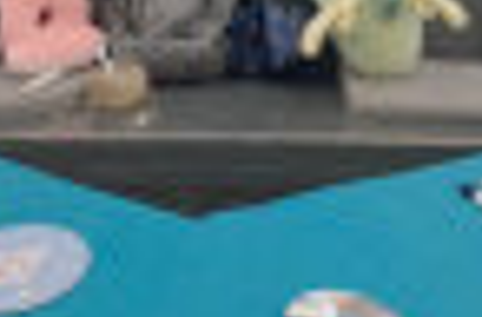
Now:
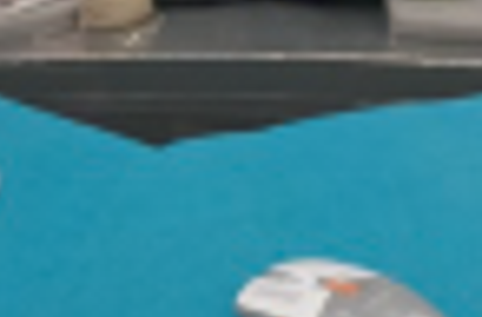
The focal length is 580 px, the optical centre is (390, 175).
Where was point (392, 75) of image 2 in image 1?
[353, 152]
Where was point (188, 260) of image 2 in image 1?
[245, 296]
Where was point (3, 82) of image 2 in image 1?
[33, 157]
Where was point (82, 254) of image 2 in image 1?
[174, 295]
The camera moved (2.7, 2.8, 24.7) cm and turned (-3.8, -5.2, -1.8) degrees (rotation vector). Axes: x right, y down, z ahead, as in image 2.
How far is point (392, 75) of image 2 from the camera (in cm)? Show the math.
Match in image 1: (353, 152)
Lens distortion: small
Corrected for the turn = (353, 152) rotated by (3.8, 5.2, 1.8) degrees = (407, 113)
Parallax in y = 113 - 75 = 38 px
Pixels from centre = 113 - 175 = -62 px
Depth = (focal length × move down - pixels from centre × move ahead) / parallax = (580 × 2.8 - (-62) × 24.7) / 38 = (1624 - (-1531.4)) / 38 = 3155.4 / 38 = 83.0 cm
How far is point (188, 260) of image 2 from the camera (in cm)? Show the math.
Match in image 1: (245, 296)
Lens distortion: too large to triangulate
Estimated depth ≈ 34.2 cm
